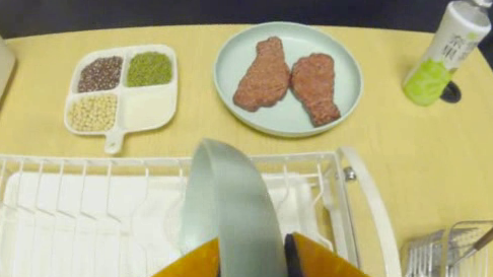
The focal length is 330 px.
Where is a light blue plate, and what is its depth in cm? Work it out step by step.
Pixel: (230, 64)
Edges: (214, 80), (363, 80)
Span in the image = 363 − 214 = 149 px
Actual span ≈ 21.5 cm
Depth = focal length × actual span ÷ span in the image = 330 × 21.5 ÷ 149 = 47.6 cm
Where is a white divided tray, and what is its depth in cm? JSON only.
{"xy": [121, 88], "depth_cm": 43.1}
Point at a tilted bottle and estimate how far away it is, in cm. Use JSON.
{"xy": [447, 47], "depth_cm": 35.9}
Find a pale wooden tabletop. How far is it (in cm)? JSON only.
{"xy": [413, 164], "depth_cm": 40.3}
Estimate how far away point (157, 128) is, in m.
0.406
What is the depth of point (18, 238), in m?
0.272
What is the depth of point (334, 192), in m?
0.341
